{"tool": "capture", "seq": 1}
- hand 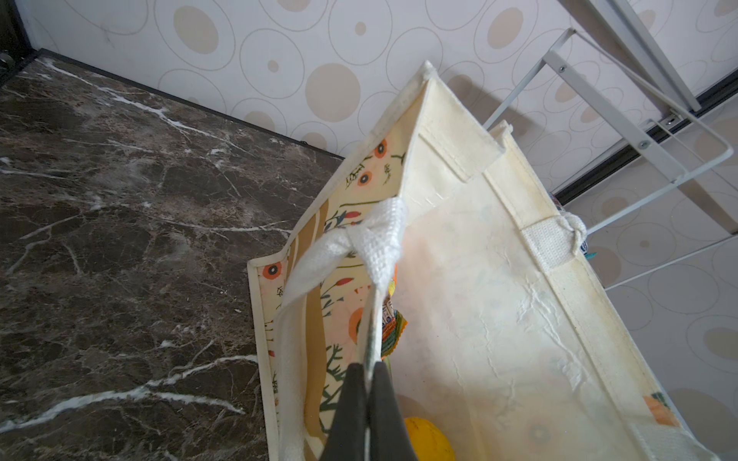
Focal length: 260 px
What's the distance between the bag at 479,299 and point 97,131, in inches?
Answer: roughly 19.7 in
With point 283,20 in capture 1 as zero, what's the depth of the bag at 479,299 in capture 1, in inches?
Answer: roughly -5.7 in
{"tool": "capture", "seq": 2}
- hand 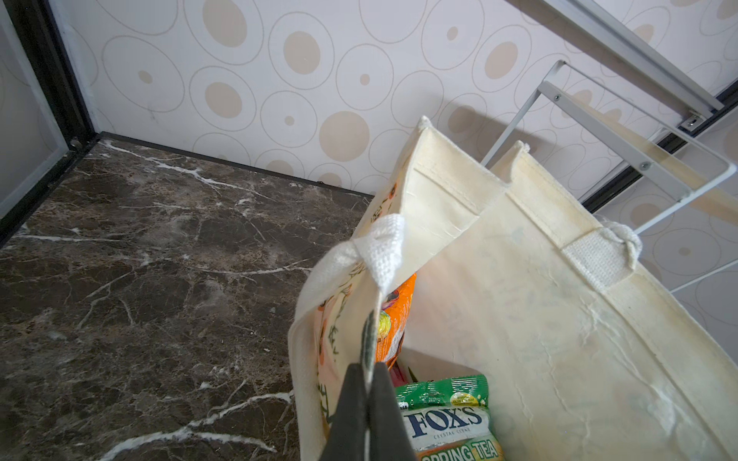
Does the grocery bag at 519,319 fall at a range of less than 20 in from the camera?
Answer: yes
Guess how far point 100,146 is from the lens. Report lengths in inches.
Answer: roughly 16.1 in
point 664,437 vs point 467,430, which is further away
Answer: point 467,430
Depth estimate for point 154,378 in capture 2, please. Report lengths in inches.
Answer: roughly 10.5 in
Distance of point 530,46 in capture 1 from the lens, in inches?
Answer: roughly 18.6 in
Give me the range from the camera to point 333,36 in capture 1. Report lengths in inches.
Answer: roughly 16.6 in
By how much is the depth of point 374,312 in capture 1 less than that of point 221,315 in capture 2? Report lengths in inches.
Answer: 9.4 in
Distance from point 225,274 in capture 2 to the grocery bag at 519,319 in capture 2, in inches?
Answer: roughly 14.2 in
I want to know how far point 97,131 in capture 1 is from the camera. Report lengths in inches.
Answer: roughly 13.1 in
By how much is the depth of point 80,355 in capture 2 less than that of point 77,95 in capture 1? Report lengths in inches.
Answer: 3.5 in
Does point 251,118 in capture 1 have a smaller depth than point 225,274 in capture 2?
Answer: no
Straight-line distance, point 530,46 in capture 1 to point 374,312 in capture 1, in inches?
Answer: roughly 23.4 in
